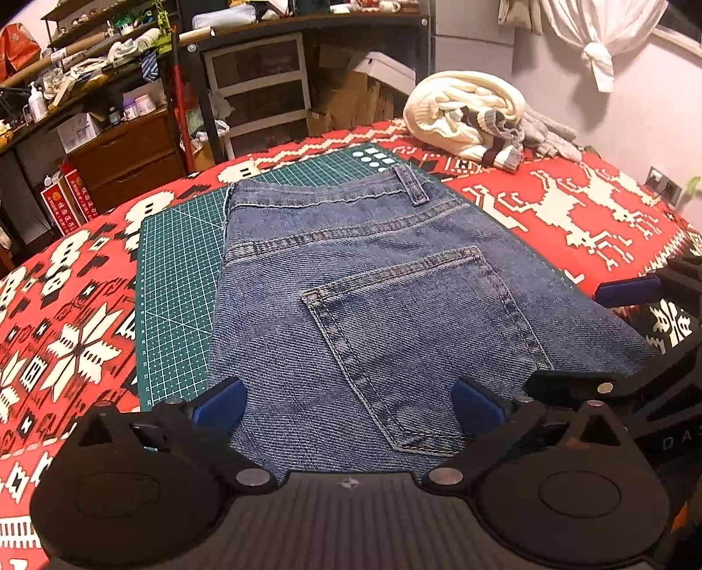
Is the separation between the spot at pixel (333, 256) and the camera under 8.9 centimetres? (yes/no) no
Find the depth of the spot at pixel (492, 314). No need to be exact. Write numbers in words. eighteen centimetres
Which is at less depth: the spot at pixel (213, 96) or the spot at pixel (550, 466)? the spot at pixel (550, 466)
